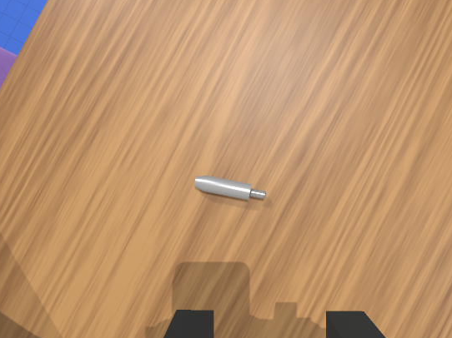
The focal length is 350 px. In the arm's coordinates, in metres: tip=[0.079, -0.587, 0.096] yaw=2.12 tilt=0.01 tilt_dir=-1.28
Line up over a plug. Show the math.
Plug: pixel (228, 187)
Going straight down, the gripper lands at: (259, 250)
Gap right in the image ≈ -0.021 m
Gap up in the image ≈ 0.044 m
Image right, in the arm's axes = (cos(yaw), sin(yaw)) = (cos(2.12), sin(2.12)) = (-0.522, 0.853)
Image up, in the arm's axes = (-sin(yaw), cos(yaw)) = (-0.853, -0.522)
Move = gap right · image right + gap up · image up = -0.021 · (-0.522, 0.853) + 0.044 · (-0.853, -0.522) = (-0.027, -0.041) m
Target = tip + move = (0.079, -0.587) + (-0.027, -0.041) = (0.052, -0.628) m
Distance to move = √((-0.027)² + (-0.041)²) = 0.049 m
Lined up before the move (within 0.02 m)? 0.049 ≥ 0.02, so no
